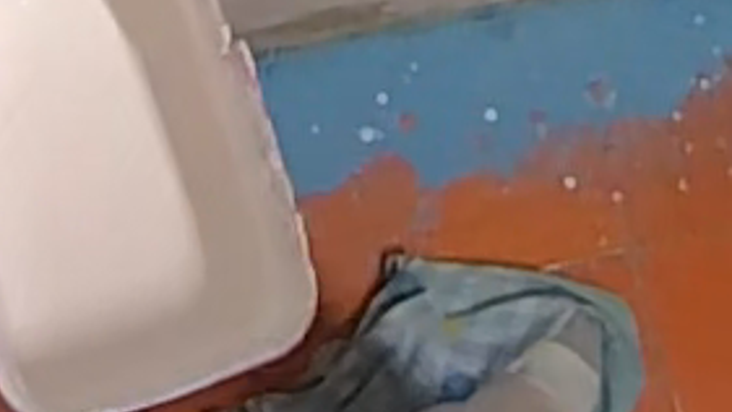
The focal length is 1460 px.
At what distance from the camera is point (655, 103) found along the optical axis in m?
1.70

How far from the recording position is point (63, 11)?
0.54m

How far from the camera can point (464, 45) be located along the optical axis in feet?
5.50

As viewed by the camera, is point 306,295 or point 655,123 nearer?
point 306,295

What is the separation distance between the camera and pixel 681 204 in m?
1.73

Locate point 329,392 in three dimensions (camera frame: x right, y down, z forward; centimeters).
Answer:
(-4.0, 20.0, 157.7)

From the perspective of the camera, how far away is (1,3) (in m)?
0.54

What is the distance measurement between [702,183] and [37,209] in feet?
4.28

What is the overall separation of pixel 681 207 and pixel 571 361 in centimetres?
24.9

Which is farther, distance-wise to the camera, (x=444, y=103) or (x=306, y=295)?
(x=444, y=103)

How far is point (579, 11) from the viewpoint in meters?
1.69

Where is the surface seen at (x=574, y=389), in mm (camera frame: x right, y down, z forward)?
(231, 204, 1639)

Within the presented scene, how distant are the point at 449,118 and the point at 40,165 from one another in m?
1.15

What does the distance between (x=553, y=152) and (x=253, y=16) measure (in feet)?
1.50

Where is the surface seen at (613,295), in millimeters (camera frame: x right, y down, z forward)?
(279, 101, 1666)

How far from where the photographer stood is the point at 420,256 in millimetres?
1648

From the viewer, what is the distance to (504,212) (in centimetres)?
167.6

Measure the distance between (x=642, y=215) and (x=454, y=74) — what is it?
267mm

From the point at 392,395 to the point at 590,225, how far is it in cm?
30.6

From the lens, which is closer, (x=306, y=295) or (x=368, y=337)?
(x=306, y=295)

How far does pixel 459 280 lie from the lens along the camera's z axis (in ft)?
5.43
